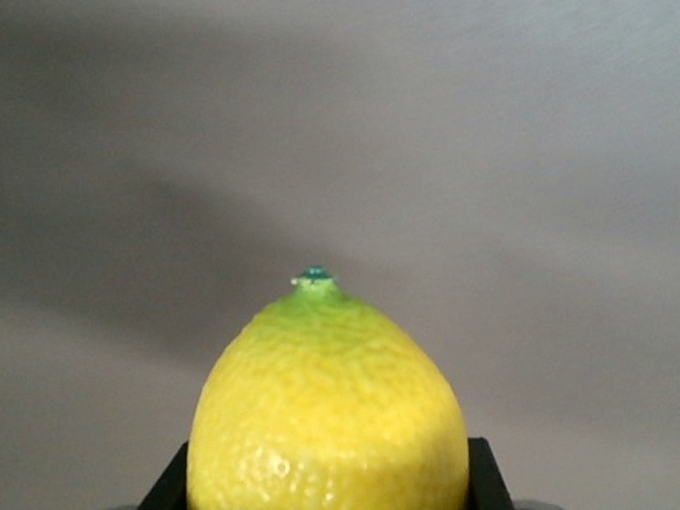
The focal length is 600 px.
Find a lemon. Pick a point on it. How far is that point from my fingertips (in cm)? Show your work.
Where the fingertips would meet: at (336, 459), depth ≈ 16.4 cm
Lemon: at (329, 452), depth ≈ 10.4 cm
Forward = object depth - fingertip depth = 10.4 - 16.4 = -6.0 cm
Right of the fingertips ≈ 0.3 cm
Down from the fingertips ≈ -2.3 cm
Distance = √(forward² + right² + down²) = √((-6.0)² + 0.3² + (-2.3)²) = 6.4 cm
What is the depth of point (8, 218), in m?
0.249
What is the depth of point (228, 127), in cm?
23.4
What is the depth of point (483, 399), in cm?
28.2
